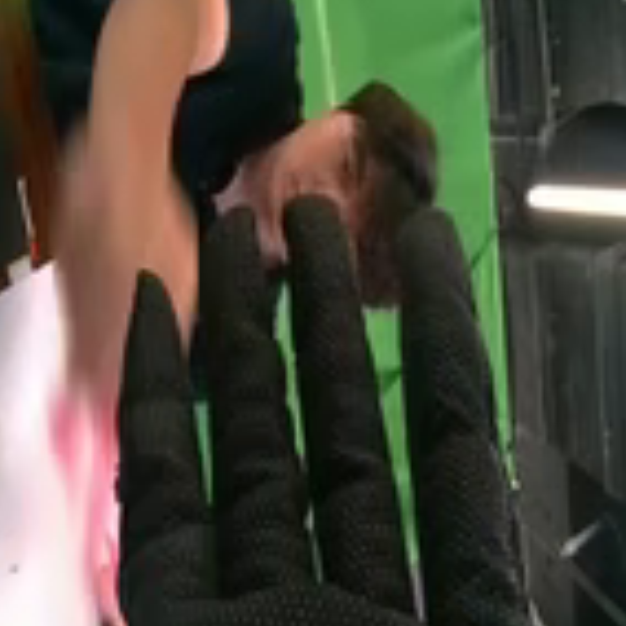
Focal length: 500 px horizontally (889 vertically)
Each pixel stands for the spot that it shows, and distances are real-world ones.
Any idea how far point (614, 376) is from point (579, 575)?
Around 0.7 meters.
Which is nearest the camera out of point (447, 138) and point (68, 465)?
That's point (68, 465).
Say how much deeper point (575, 41) sits than point (33, 460).
Something like 1.7 meters.
Estimate the distance from the camera to point (544, 99).
Around 2.2 meters.
Tell me the distance from the viewpoint to point (614, 376).
About 2.0 meters.
Distance from camera to point (579, 575): does it exceed 5 meters? True or false?
false
